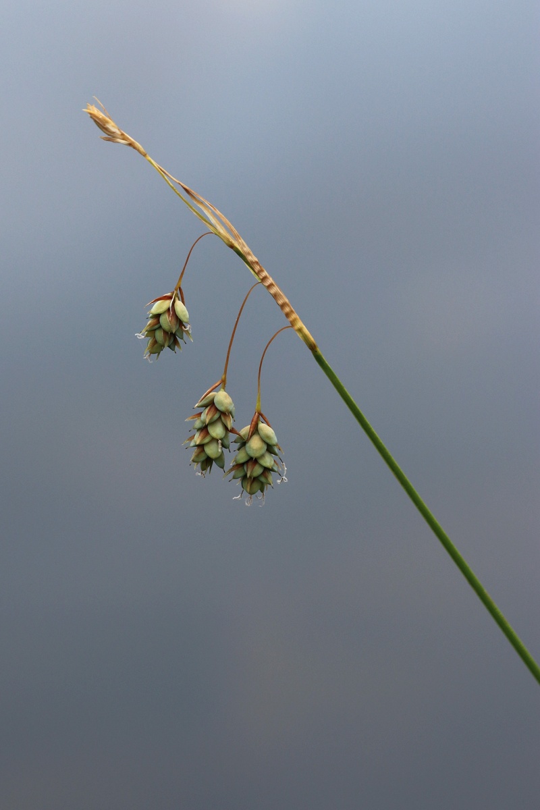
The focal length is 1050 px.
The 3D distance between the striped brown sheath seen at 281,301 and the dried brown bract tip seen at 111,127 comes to 0.030 m.
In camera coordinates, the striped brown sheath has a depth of 0.118 m.
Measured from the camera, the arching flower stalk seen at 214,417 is 0.127 m away.
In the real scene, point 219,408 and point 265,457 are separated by 0.008 m, point to point.
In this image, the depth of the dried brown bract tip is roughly 0.123 m.
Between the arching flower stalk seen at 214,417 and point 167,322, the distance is 0.013 m.
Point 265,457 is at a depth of 0.126 m.
